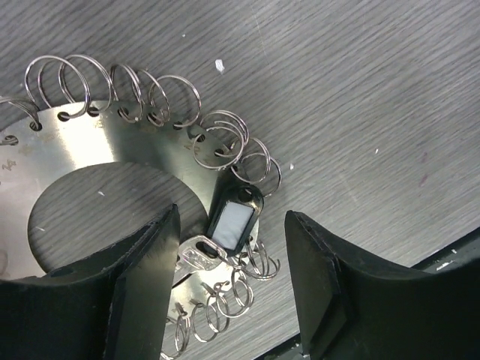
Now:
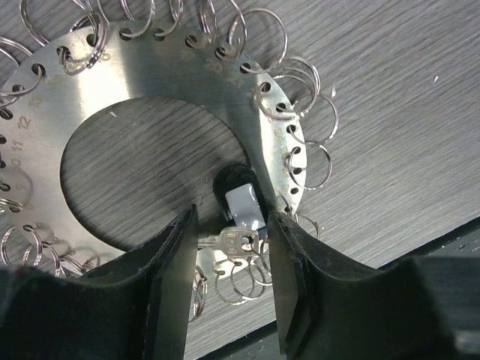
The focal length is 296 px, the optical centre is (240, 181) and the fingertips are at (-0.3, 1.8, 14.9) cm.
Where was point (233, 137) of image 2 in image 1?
[196, 199]
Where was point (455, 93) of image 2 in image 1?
[394, 161]
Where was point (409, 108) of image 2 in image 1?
[357, 174]
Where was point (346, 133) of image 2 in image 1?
[305, 197]
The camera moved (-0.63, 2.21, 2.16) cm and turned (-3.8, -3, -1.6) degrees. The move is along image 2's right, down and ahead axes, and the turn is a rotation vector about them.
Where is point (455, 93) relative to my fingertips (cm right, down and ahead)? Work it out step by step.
In image 1: (394, 161)
Lens distortion: small
Corrected for the turn = (394, 161) rotated by (3.8, 3, 1.6) degrees = (416, 145)
Parallax in y = 145 - 93 = 52 px
Pixels from centre = 145 - 181 = -36 px
Depth = (focal length * move down - pixels from centre * move ahead) / parallax = (296 * 2.21 - (-36) * 2.16) / 52 = (654.16 - (-77.76)) / 52 = 731.92 / 52 = 14.1 cm
Right of the camera: about 10.4 cm
Down from the camera: about -4.3 cm
From the fingertips = (right, down, depth) - fingertips = (10.4, -4.3, 14.1) - (-0.3, 1.8, 14.9) = (10.7, -6.1, -0.8) cm
Is that point where the fingertips would close? no
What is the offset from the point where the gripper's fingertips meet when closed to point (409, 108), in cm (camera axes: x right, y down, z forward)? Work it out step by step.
In image 1: (357, 174)
Lens distortion: small
Corrected for the turn = (357, 174) rotated by (3.8, 3, 1.6) degrees = (376, 157)
Parallax in y = 157 - 108 = 49 px
Pixels from centre = 157 - 181 = -24 px
Depth = (focal length * move down - pixels from centre * move ahead) / parallax = (296 * 2.21 - (-24) * 2.16) / 49 = (654.16 - (-51.84)) / 49 = 706 / 49 = 14.4 cm
Right of the camera = (x - centre x) * depth / focal length = (409 - 240) * 14.4 / 296 = 8.2 cm
Down from the camera = (y - centre y) * depth / focal length = (108 - 181) * 14.4 / 296 = -3.6 cm
From the fingertips = (right, down, depth) - fingertips = (8.2, -3.6, 14.4) - (-0.3, 1.8, 14.9) = (8.5, -5.4, -0.5) cm
Is that point where the fingertips would close? no
